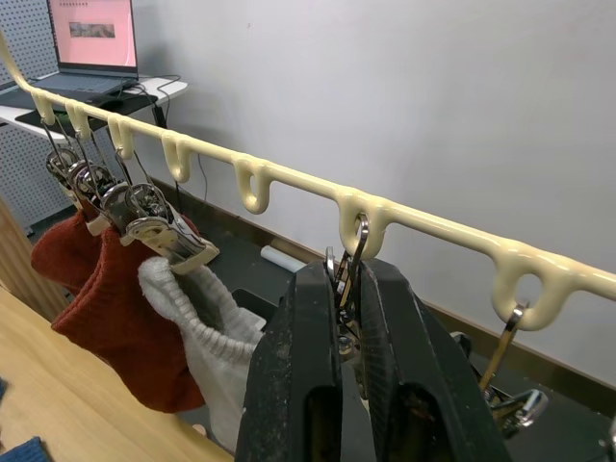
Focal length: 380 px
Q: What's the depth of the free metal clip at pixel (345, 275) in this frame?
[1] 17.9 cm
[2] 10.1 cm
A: [2]
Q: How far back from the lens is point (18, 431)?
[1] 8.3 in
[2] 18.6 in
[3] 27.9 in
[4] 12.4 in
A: [4]
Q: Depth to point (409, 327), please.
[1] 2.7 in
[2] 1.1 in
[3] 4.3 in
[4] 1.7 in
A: [1]
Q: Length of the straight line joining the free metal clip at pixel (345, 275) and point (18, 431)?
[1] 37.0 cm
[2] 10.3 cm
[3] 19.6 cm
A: [1]
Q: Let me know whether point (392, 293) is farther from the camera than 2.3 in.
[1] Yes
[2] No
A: [1]
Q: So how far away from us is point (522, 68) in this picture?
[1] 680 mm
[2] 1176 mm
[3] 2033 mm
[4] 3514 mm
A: [1]
